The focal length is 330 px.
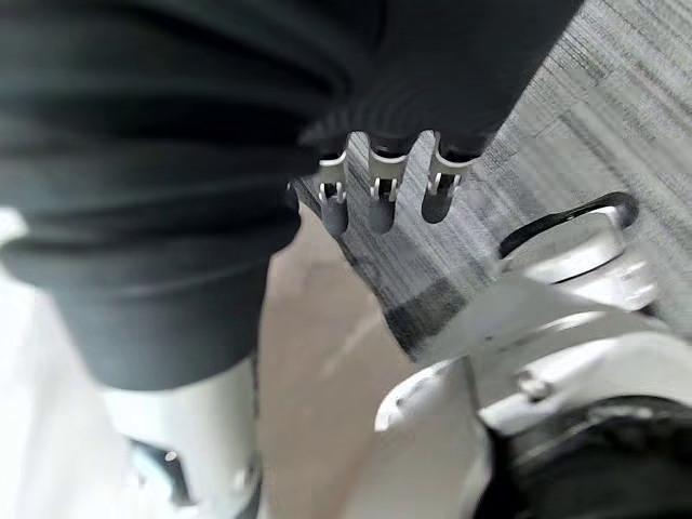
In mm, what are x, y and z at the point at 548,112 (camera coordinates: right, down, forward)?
(353, -266, 545)

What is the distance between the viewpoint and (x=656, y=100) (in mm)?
484

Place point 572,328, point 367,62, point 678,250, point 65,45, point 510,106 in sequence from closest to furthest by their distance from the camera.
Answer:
point 65,45 < point 367,62 < point 510,106 < point 572,328 < point 678,250

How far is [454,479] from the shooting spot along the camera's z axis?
0.101 m

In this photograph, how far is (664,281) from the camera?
493 mm

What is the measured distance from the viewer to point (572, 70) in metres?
0.531

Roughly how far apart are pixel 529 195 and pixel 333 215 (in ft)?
1.705

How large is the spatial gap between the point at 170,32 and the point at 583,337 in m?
0.138

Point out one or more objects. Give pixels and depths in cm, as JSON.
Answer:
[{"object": "grey floor", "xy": [606, 96], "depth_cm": 50.9}]

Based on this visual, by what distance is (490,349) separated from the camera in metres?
0.140

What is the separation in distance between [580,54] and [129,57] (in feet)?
2.376

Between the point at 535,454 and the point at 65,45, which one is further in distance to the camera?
the point at 535,454

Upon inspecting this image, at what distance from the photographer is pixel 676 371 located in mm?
99

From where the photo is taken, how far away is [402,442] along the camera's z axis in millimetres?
123

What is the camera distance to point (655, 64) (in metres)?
0.482

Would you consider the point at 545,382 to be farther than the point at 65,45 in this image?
Yes

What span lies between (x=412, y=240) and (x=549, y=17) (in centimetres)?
60.9

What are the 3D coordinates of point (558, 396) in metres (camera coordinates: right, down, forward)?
(0.072, 0.040, 0.106)
